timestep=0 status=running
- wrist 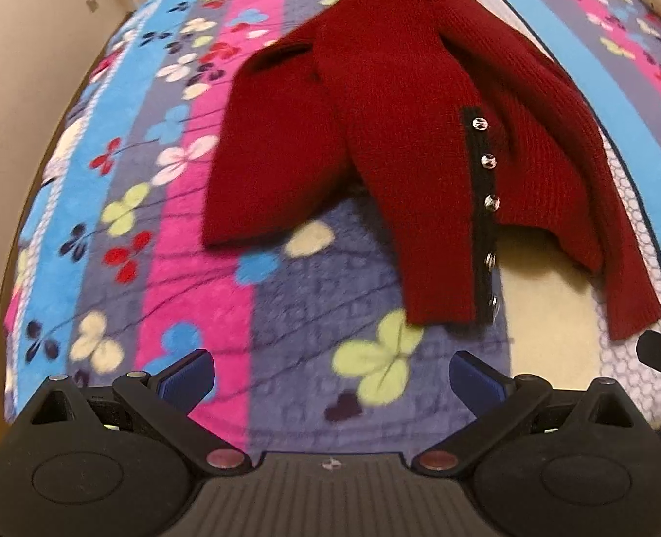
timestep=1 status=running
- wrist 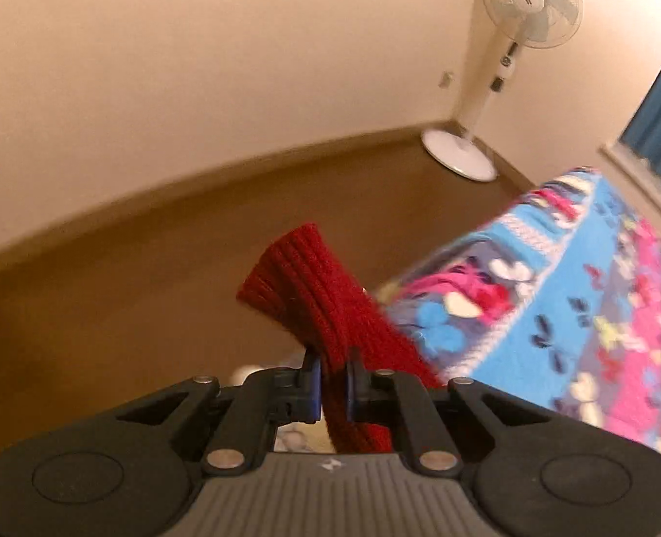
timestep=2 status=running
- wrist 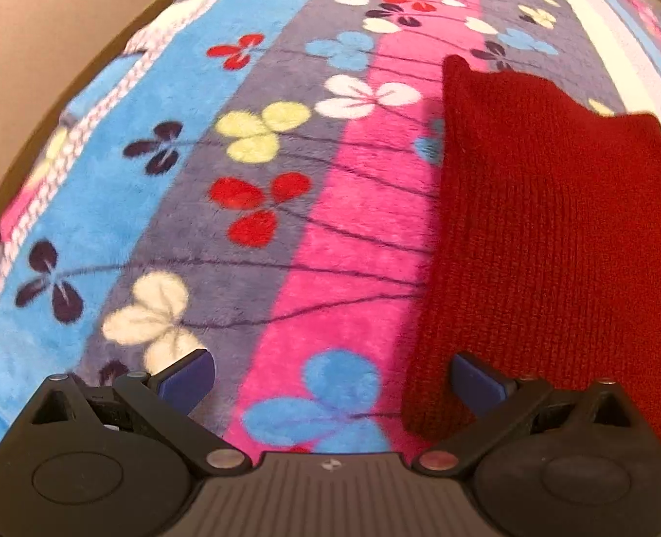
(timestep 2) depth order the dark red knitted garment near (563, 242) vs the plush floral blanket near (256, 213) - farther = the plush floral blanket
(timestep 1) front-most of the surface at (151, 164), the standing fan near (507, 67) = the surface at (151, 164)
